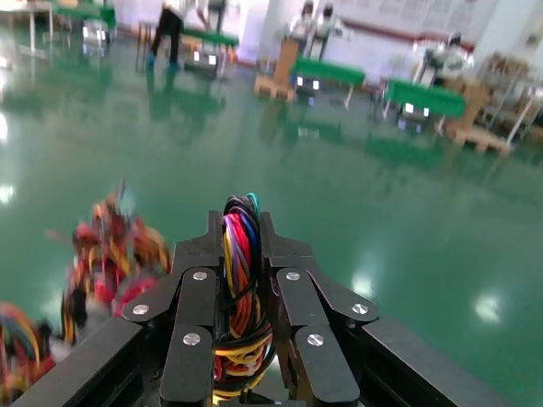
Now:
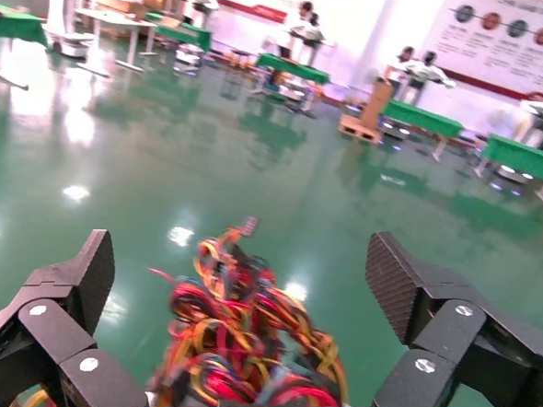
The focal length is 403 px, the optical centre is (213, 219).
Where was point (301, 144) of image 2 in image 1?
[221, 110]
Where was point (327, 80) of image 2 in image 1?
[237, 44]
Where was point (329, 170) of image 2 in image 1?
[250, 132]
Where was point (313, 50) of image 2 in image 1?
[219, 14]
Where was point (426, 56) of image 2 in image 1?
[326, 8]
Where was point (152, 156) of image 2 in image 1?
[72, 144]
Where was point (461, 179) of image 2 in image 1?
[371, 122]
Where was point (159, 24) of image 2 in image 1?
[57, 4]
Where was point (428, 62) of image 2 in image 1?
[328, 13]
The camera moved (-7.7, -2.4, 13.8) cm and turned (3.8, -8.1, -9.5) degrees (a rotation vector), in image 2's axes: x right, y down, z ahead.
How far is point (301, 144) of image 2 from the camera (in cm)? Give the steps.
Same point in image 1: (221, 110)
Lens distortion: small
With the camera's turn undone = (221, 110) rotated by (-3.8, 8.1, 9.5) degrees = (294, 144)
Parallax in x = 294 − 301 = -7 px, too small to triangulate
Depth by eye ≈ 477.2 cm
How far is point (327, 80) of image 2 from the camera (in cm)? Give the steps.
Same point in image 1: (237, 44)
Lens distortion: small
With the camera's turn undone = (237, 44) rotated by (-3.8, 8.1, 9.5) degrees = (320, 82)
Parallax in x = 320 − 327 = -7 px, too small to triangulate
Depth by eye ≈ 634.6 cm
